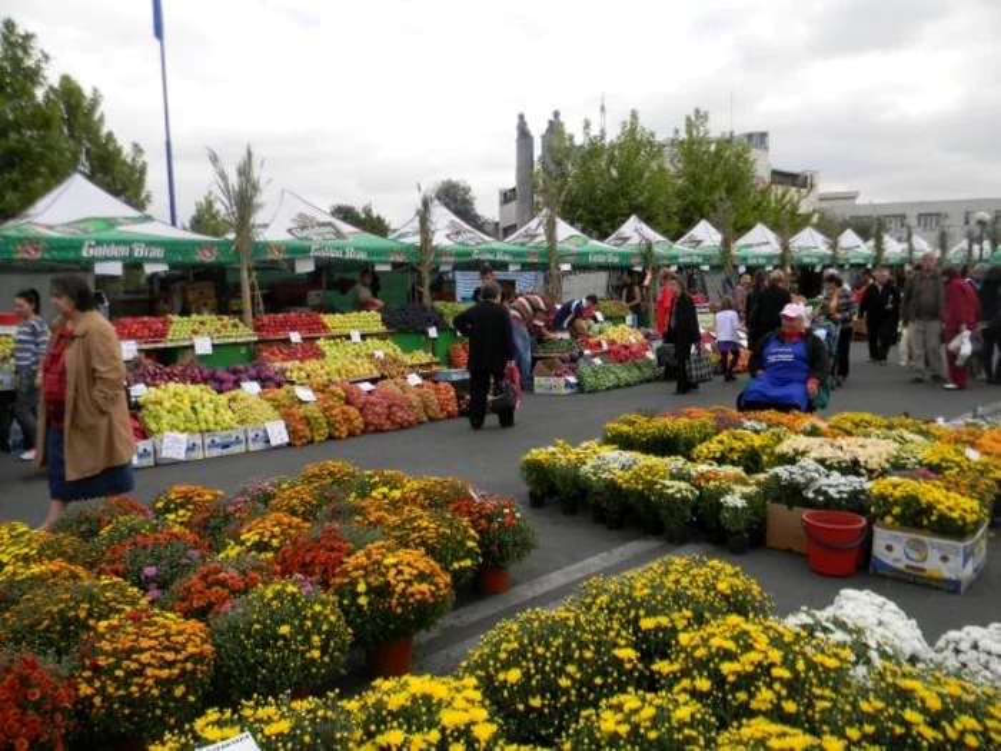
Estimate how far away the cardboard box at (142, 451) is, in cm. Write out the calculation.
Opposite edges: (143, 439), (143, 468)
Actual size ≈ 33.3 cm
Apparent size = 468 − 439 = 29 px
Focal length ≈ 780 px
Distance from the camera = focal length × actual size / apparent size = 780 × 33.3 / 29 = 895.7 cm
